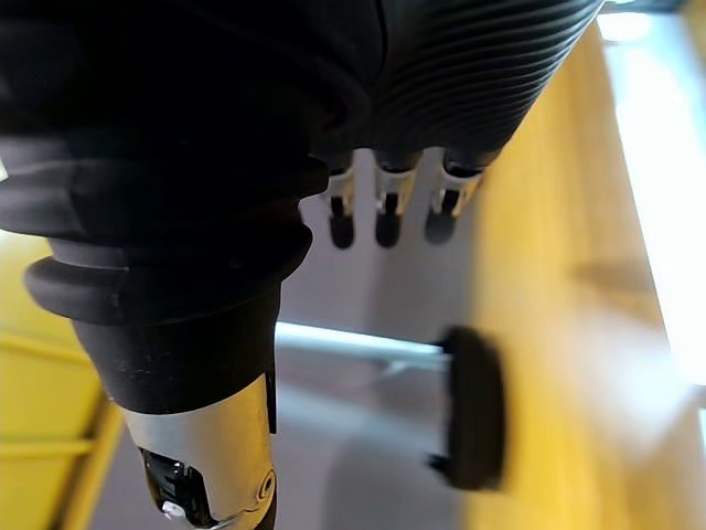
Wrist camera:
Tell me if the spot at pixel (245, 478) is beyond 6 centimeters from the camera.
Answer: Yep
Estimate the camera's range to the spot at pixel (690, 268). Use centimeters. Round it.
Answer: Approximately 19 centimeters.
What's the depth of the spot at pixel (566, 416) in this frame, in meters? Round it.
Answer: Around 0.17 meters.
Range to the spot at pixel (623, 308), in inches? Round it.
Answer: I'd say 7 inches.
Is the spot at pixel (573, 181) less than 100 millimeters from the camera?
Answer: Nope
